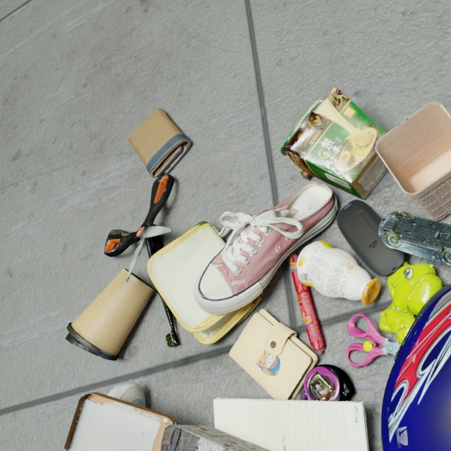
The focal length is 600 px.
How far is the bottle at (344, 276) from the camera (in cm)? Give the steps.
Edge pixels: (298, 255), (378, 295)
Actual span across the view ~ 11.4 cm
Span in pixels = sqrt((378 - 298)**2 + (295 - 255)**2) = 89 px
Depth = focal length * actual span / span in pixels = 600 * 11.4 / 89 = 76.9 cm
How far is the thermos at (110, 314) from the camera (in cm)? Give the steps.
Edge pixels: (133, 274), (88, 352)
Actual span across the view ~ 14.0 cm
Span in pixels = sqrt((133 - 88)**2 + (352 - 274)**2) = 90 px
Depth = focal length * actual span / span in pixels = 600 * 14.0 / 90 = 93.3 cm
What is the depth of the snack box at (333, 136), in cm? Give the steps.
Edge pixels: (301, 117), (378, 183)
Actual span across the view ~ 13.4 cm
Span in pixels = sqrt((378 - 301)**2 + (183 - 117)**2) = 101 px
Depth = focal length * actual span / span in pixels = 600 * 13.4 / 101 = 79.6 cm
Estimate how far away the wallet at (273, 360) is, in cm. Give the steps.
Edge pixels: (243, 329), (301, 387)
Actual span across the view ~ 11.0 cm
Span in pixels = sqrt((301 - 243)**2 + (387 - 329)**2) = 82 px
Depth = focal length * actual span / span in pixels = 600 * 11.0 / 82 = 80.5 cm
